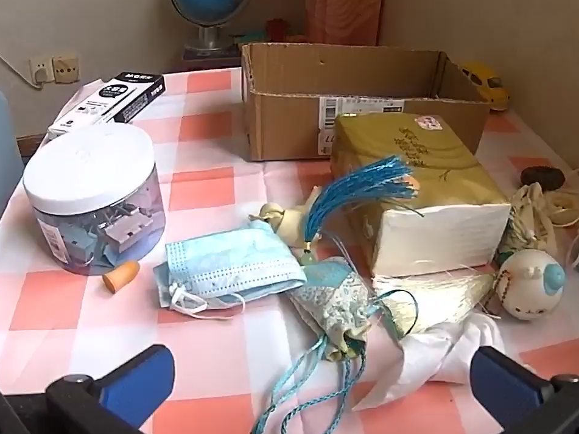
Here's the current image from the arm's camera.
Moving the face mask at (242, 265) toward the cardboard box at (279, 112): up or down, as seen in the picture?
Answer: up
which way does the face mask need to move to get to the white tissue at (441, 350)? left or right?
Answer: right
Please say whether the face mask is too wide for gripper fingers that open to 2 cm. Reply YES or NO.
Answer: YES
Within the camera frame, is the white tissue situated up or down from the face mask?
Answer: down
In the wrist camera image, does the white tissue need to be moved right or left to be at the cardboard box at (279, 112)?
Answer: left
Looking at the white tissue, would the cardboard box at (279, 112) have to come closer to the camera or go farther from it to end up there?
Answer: closer
